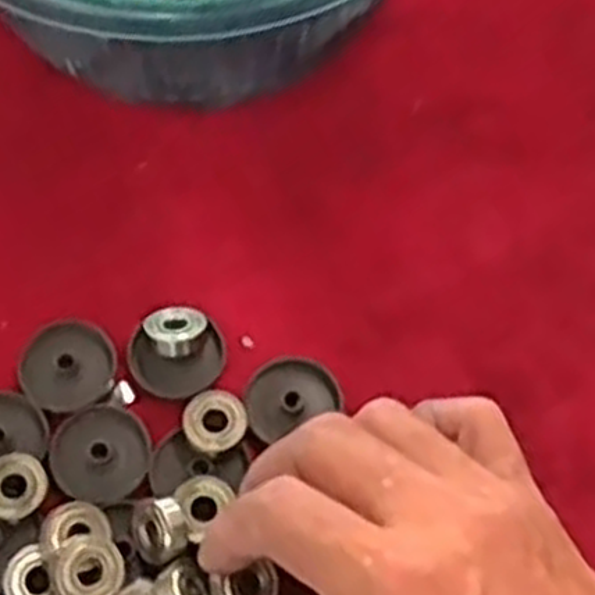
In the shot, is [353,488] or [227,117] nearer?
[353,488]

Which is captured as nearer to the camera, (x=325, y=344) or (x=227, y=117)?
(x=325, y=344)

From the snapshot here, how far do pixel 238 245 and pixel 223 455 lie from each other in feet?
0.27

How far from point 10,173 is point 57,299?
59mm

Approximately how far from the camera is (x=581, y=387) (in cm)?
37.5

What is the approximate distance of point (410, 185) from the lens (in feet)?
1.36

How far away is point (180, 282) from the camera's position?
390 mm

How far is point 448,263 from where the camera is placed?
39.9cm

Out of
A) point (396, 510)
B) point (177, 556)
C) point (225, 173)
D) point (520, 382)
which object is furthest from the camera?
point (225, 173)

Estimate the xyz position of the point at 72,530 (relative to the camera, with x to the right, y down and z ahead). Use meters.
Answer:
(-0.070, 0.073, 0.337)

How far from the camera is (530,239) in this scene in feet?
1.32

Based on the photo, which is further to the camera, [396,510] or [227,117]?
[227,117]

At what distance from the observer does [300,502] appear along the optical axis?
0.946 ft

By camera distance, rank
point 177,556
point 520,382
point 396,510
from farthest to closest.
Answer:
1. point 520,382
2. point 177,556
3. point 396,510

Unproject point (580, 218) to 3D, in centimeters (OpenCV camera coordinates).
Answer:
(10.6, -2.9, 40.6)

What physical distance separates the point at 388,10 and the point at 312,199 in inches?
3.59

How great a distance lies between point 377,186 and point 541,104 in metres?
0.07

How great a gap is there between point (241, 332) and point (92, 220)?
0.241 feet

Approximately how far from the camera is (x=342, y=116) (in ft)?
1.39

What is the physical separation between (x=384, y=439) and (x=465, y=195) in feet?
0.44

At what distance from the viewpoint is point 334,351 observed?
0.38 m

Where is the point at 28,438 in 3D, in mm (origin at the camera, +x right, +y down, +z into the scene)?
(-91, 48, 361)

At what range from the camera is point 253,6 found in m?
0.34
